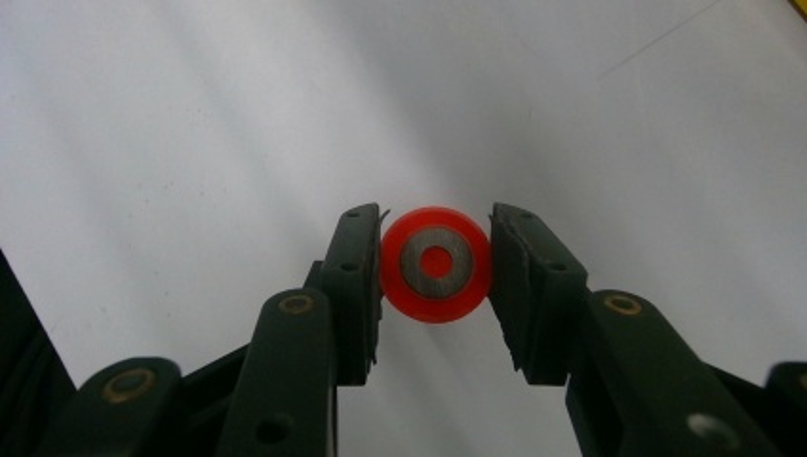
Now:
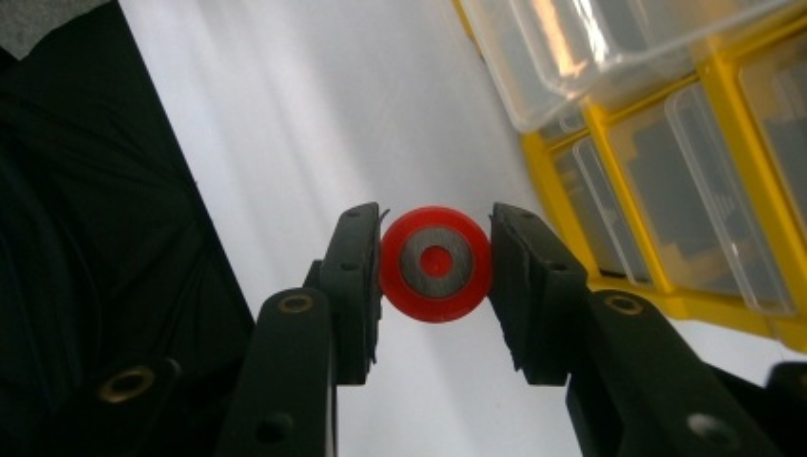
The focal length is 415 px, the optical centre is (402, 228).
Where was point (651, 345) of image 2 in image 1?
on the gripper
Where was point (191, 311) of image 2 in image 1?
[29, 428]
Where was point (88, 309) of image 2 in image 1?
out of view
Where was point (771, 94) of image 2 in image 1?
out of view
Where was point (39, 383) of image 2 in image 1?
out of view
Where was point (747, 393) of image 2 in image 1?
on the gripper
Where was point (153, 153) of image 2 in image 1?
out of view
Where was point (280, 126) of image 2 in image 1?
out of view
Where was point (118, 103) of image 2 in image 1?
out of view
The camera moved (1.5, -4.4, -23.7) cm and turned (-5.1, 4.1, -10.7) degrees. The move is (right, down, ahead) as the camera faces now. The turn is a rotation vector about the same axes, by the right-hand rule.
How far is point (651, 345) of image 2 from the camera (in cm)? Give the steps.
Same point in image 1: it moves with the camera, so can't triangulate
Estimated depth ≈ 6.0 cm
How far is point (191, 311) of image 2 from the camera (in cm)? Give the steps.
Same point in image 1: (29, 428)
Lens distortion: small
With the camera's turn undone = (29, 428) rotated by (5.1, -4.1, 10.7) degrees = (-44, 320)
Shift in x = -44 - 191 = -235 px
Pixels from centre = -44 - 402 = -446 px
Depth = (focal length * move right - pixels from centre * move ahead) / shift = (415 * 1.5 - (-446) * (-23.7)) / (-235) = (622.5 - 10570.2) / (-235) = -9947.7 / (-235) = 42.3 cm
